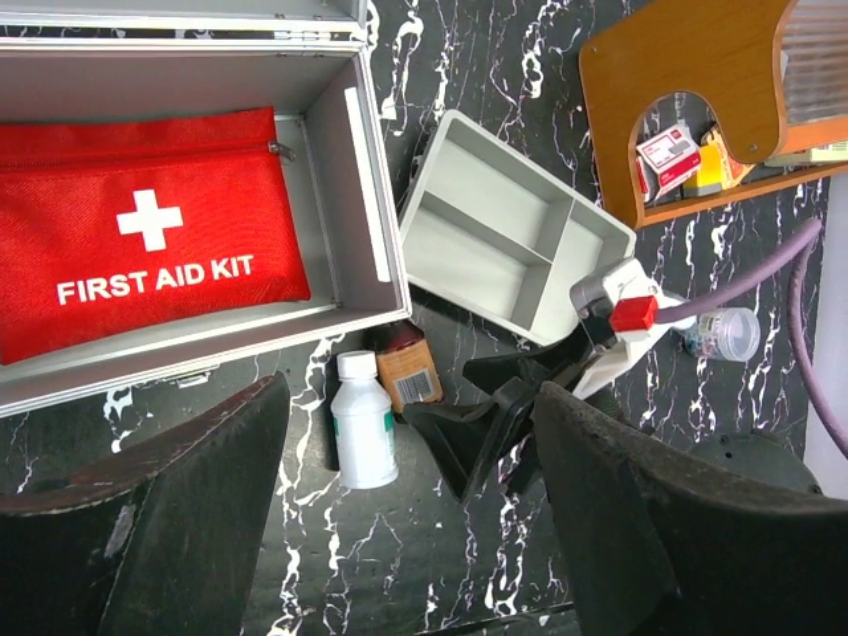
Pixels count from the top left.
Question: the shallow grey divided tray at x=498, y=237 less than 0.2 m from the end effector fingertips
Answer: No

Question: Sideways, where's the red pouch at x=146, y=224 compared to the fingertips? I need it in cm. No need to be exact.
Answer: left: 16

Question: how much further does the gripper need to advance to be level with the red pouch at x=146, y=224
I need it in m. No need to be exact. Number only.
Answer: 0.16

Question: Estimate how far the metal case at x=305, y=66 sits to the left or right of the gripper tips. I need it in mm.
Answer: left: 63

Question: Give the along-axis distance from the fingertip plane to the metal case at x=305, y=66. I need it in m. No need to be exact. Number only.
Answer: 0.22

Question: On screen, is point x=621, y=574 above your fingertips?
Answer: No

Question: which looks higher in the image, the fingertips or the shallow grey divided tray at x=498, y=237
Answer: The shallow grey divided tray at x=498, y=237

